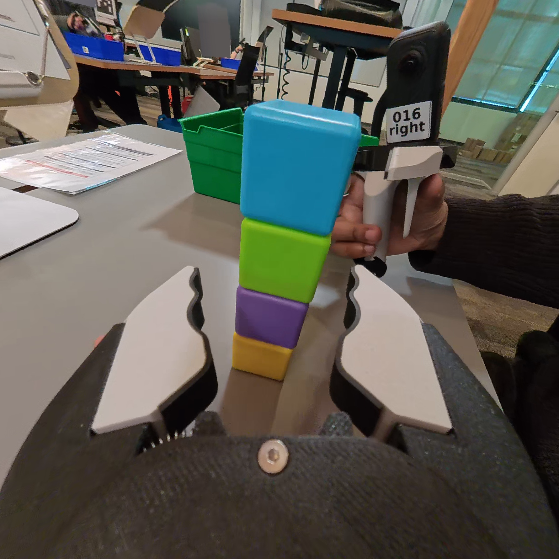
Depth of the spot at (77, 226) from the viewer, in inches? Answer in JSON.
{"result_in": 12.0}

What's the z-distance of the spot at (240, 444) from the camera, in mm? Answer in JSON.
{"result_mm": 51}

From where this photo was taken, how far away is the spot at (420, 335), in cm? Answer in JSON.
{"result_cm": 8.3}

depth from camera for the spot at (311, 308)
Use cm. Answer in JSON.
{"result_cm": 25.6}

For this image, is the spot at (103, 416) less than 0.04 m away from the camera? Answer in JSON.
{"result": false}

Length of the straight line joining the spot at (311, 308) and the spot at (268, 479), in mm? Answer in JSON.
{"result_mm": 213}

